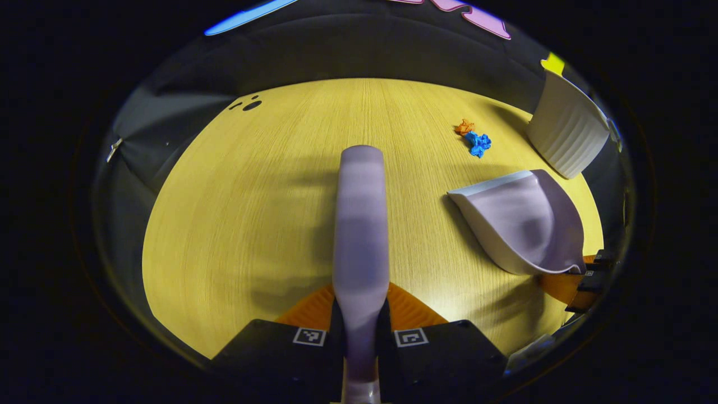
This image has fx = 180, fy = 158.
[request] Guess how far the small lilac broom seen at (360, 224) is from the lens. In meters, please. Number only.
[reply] 0.116
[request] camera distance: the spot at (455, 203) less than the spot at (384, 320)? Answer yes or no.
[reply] No
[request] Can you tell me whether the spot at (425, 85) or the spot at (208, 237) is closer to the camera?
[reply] spot at (208, 237)
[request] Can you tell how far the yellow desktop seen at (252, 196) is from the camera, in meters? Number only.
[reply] 0.189
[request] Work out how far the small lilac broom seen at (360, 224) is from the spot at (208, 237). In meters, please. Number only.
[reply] 0.196
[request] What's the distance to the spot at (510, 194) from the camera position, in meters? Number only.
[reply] 0.173
